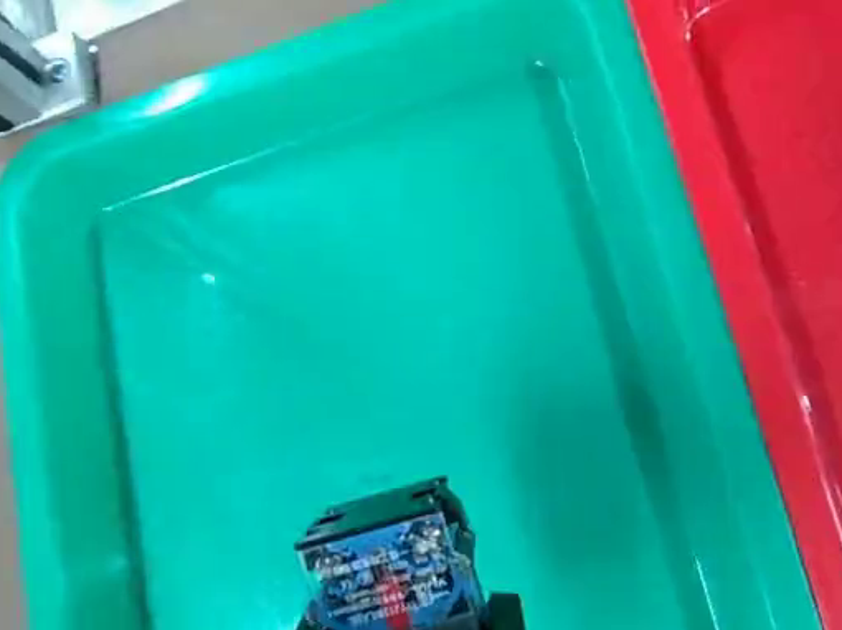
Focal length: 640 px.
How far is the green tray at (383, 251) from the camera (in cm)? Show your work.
Actual size ≈ 26.8 cm
Edge pixels: (14, 453), (742, 384)
Size in the image = √((742 - 14)² + (453 - 384)²) = 731 px
Depth = focal length · actual size / size in the image = 640 · 26.8 / 731 = 23.5 cm
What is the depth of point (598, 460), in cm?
22.9
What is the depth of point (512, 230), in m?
0.247
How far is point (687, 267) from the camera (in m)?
0.205
